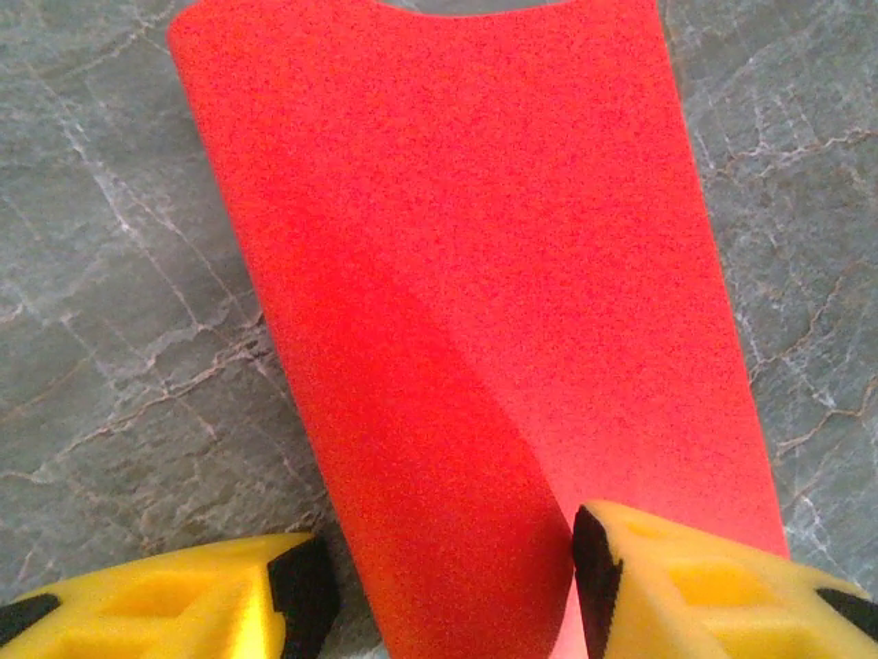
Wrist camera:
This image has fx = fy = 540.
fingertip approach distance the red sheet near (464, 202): 2.1 cm
